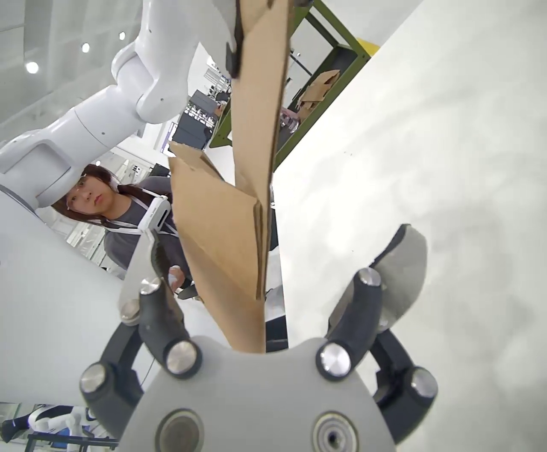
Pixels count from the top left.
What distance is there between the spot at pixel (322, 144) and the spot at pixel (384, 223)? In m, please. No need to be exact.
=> Looks like 0.29 meters.
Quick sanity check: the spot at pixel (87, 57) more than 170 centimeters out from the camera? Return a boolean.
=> True
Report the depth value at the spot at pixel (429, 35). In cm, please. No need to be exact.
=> Maybe 33 centimeters.
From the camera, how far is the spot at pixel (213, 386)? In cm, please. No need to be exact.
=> Maybe 5 centimeters.
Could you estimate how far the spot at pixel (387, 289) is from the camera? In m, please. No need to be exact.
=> The depth is 0.08 meters.
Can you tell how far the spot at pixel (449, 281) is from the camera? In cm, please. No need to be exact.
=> Somewhere near 21 centimeters.
